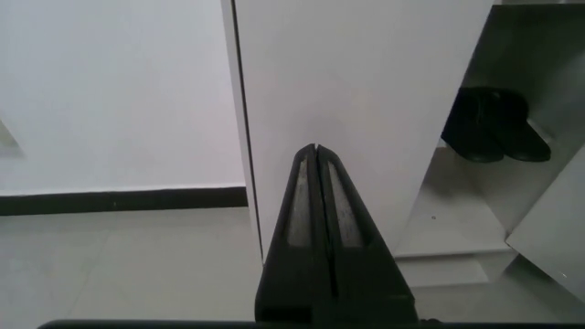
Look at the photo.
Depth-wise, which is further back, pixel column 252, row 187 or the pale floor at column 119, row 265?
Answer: The pale floor at column 119, row 265 is the more distant one.
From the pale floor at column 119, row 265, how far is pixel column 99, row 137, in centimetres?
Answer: approx 29.3 cm
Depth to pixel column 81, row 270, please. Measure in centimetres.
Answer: Estimated at 67.4 cm.
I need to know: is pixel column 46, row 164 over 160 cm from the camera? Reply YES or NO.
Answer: NO
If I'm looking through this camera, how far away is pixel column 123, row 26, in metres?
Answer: Its depth is about 0.512 m.
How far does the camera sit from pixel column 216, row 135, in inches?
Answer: Pixel column 216, row 135 sits about 26.0 in away.
